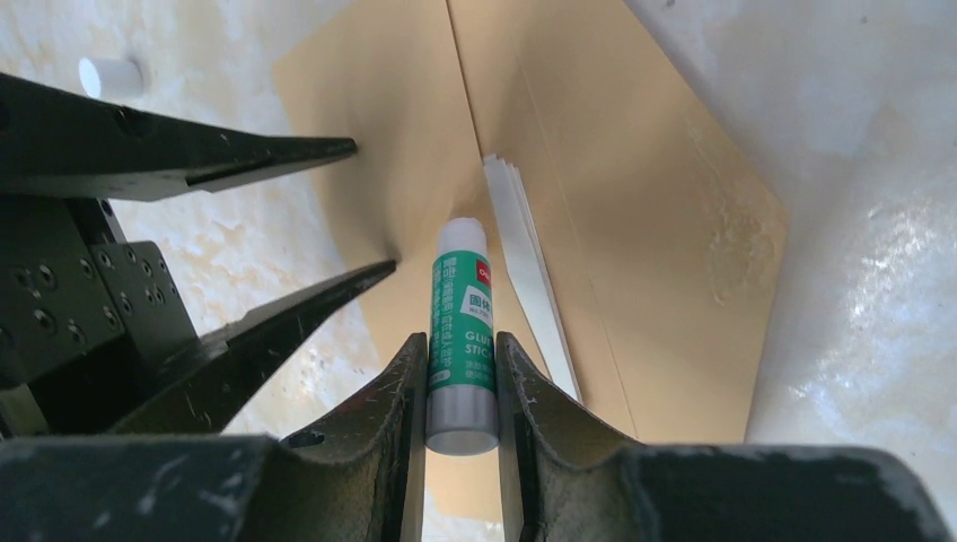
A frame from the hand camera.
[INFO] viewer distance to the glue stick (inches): 6
